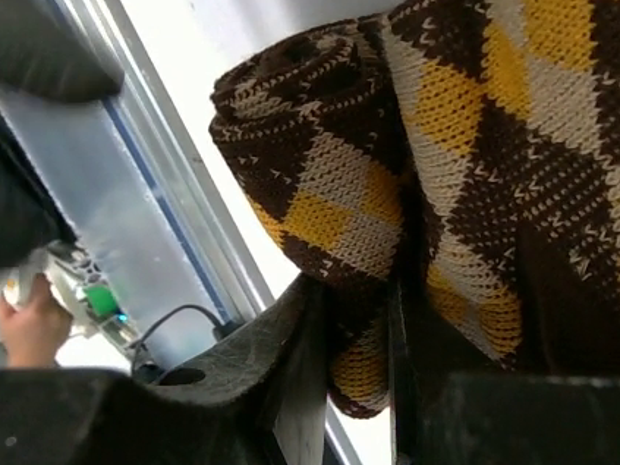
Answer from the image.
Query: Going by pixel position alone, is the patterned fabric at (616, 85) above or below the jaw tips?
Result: above
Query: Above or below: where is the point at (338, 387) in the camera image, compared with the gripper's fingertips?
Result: below
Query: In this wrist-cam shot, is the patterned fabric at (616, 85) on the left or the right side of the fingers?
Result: right
